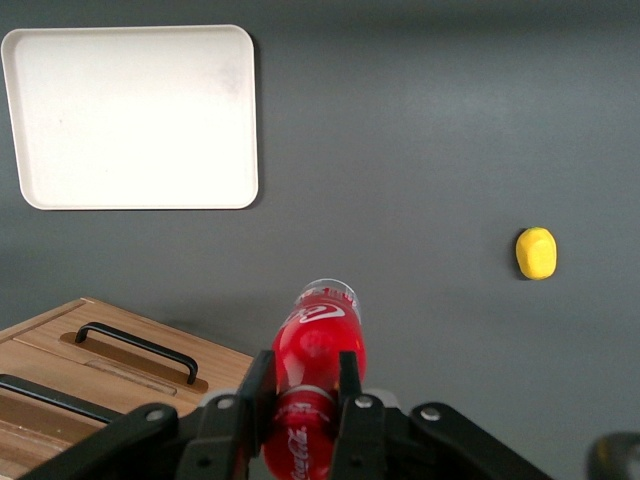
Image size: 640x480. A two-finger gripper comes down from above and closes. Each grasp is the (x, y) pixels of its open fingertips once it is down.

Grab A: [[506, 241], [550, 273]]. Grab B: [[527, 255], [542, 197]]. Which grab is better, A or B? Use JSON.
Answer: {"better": "A", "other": "finger_hits_object"}

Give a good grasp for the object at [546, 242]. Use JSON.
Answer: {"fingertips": [[504, 254], [558, 250]]}

